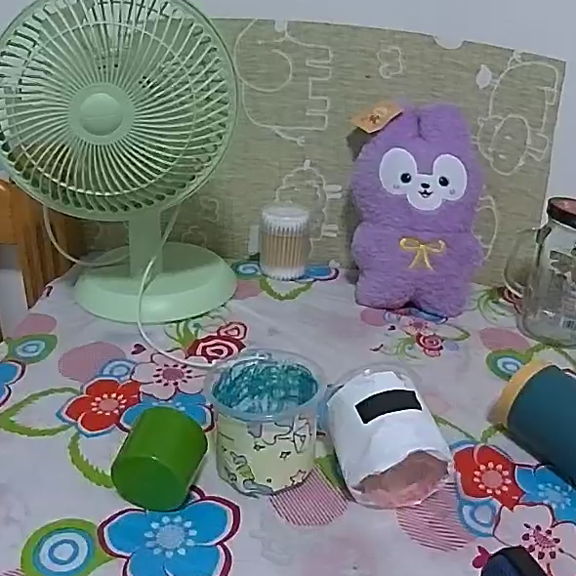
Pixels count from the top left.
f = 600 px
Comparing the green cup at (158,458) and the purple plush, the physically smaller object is the green cup.
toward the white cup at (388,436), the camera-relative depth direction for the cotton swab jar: closer
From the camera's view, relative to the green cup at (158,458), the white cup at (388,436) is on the right.
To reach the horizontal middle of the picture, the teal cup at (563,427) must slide left.
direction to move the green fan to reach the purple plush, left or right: right
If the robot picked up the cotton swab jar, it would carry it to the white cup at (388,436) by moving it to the right in the frame.
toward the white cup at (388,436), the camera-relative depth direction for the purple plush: closer
